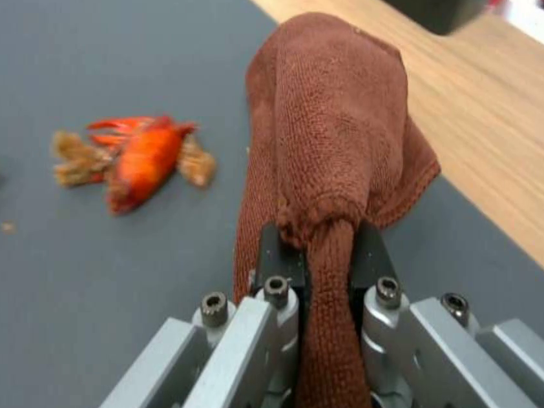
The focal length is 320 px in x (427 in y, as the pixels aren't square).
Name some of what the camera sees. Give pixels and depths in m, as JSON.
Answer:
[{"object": "towel", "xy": [333, 127], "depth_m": 0.117}]

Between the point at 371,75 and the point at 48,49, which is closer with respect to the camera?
the point at 371,75

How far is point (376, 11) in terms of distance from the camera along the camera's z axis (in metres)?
0.334

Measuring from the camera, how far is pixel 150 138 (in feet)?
0.582

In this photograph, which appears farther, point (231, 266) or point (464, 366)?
point (231, 266)

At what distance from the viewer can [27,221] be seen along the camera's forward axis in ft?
0.545

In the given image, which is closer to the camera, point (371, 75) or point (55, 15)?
point (371, 75)

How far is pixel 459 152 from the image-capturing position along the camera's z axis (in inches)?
8.92

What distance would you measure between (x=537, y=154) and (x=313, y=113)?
0.732 feet

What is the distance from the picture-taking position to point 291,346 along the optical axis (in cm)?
8.8

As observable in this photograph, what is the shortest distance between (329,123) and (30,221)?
15.6 cm

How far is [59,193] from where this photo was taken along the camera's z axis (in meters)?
0.176

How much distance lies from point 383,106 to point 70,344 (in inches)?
6.09

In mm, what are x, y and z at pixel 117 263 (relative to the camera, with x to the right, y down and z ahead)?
(-75, 22, 157)

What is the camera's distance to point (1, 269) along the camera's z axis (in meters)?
0.152

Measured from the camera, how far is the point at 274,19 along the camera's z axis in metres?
0.301

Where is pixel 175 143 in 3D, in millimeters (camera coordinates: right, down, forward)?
(-55, -26, 184)

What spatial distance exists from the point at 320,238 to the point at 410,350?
0.038 metres
